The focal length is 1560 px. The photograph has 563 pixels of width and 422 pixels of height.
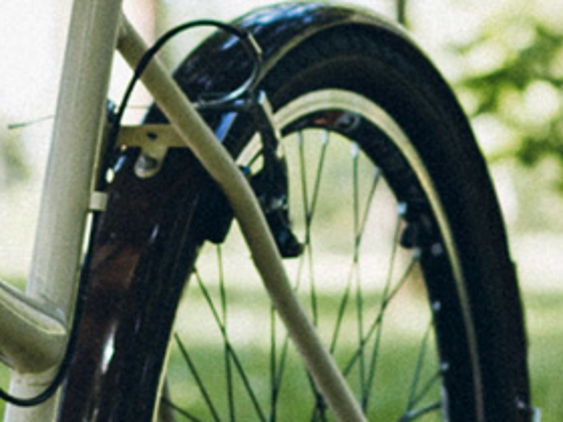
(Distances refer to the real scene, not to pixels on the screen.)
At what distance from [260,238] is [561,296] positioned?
33.1 feet

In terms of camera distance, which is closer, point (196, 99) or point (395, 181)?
point (196, 99)

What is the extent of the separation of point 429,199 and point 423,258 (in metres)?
0.09

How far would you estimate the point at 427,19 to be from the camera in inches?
509

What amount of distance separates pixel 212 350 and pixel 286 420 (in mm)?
2347

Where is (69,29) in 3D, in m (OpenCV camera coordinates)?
(-0.19, -0.16, 1.40)

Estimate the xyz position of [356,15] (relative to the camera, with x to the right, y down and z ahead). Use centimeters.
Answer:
(9, -23, 183)

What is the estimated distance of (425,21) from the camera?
502 inches

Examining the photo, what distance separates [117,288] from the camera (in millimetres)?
1493

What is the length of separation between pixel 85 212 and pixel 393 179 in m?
0.67

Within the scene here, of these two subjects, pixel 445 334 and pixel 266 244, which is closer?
pixel 266 244

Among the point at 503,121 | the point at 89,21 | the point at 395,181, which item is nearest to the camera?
the point at 89,21

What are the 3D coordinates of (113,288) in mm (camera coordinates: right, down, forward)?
(-161, 74, 1494)

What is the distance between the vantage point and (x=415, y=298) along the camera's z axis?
29.6 ft

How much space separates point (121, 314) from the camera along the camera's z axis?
4.87 ft

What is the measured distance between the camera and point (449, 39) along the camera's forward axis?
5.63 metres

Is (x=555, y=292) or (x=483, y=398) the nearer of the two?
(x=483, y=398)

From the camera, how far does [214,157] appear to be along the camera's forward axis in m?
1.53

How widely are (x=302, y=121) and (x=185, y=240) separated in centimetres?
30

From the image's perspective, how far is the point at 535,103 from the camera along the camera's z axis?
530 cm

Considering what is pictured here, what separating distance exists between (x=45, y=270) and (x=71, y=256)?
0.09 ft

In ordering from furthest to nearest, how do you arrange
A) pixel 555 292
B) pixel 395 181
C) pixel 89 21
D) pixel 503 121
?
pixel 555 292 > pixel 503 121 > pixel 395 181 > pixel 89 21

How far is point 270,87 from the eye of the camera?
1.68 meters
